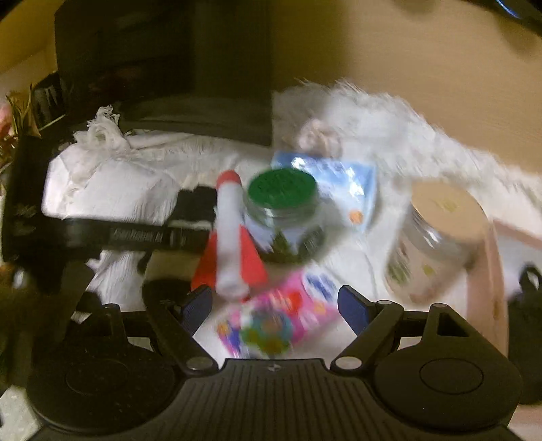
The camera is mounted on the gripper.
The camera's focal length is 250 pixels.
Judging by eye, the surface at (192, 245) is 193 millimeters from the camera.
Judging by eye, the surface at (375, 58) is 262 millimeters from the camera.
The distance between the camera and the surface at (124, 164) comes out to 360 millimeters.
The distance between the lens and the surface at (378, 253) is 261 millimeters.
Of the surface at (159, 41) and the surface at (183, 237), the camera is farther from the surface at (159, 41).
